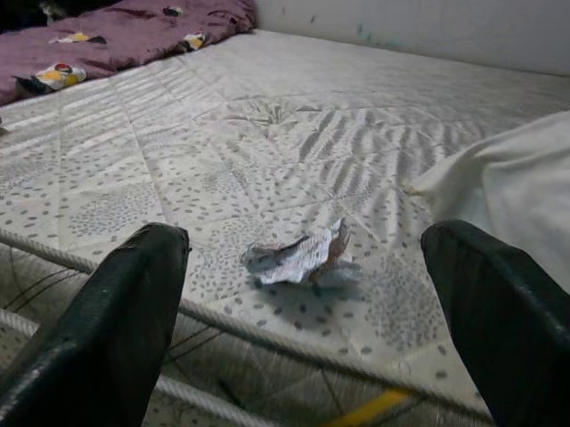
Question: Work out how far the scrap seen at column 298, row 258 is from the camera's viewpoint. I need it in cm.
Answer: Approximately 28.4 cm.

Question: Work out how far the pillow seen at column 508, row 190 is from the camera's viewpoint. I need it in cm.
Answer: Approximately 30.5 cm.

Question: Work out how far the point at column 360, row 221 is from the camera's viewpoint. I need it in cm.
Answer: Approximately 39.7 cm.

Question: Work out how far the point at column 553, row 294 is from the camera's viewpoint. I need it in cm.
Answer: Approximately 6.3 cm.

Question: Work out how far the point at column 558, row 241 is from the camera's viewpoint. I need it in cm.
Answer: Approximately 27.4 cm.

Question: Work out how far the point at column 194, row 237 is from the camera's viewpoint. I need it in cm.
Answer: Approximately 35.0 cm.

